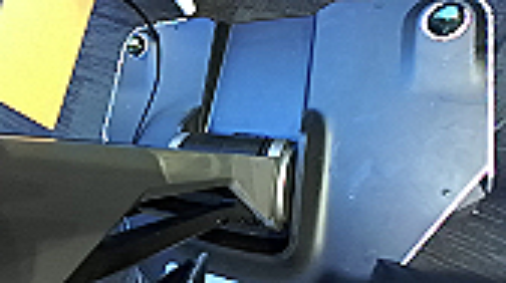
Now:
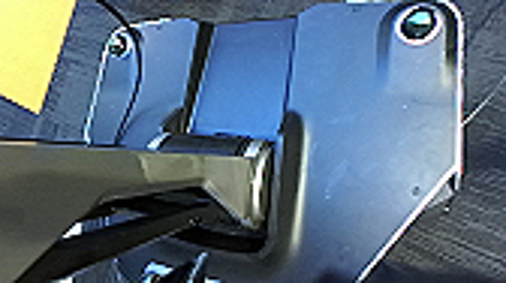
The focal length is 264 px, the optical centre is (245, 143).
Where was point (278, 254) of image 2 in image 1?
[302, 255]
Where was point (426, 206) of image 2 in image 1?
[458, 206]
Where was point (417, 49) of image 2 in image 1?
[443, 46]
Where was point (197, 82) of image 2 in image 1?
[215, 81]
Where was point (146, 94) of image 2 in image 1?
[164, 94]
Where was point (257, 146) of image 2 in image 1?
[279, 145]
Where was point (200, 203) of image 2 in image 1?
[225, 203]
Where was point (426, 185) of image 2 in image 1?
[456, 186]
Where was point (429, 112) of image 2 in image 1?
[458, 110]
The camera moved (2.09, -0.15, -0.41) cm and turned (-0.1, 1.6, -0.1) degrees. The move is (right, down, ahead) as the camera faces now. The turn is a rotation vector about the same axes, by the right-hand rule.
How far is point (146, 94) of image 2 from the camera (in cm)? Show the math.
In image 1: (164, 94)
Lens distortion: small
Without the rotation = (164, 94) rotated by (0.1, -1.6, 0.1) degrees = (156, 93)
Parallax in x = 156 − 146 = 10 px
Pixels from centre = 156 − 245 = -89 px
Depth = (focal length × move right − pixels from centre × move ahead) / parallax = (264 × 2.09 − (-89) × (-0.41)) / 10 = (551.76 − 36.49) / 10 = 515.27 / 10 = 51.5 cm
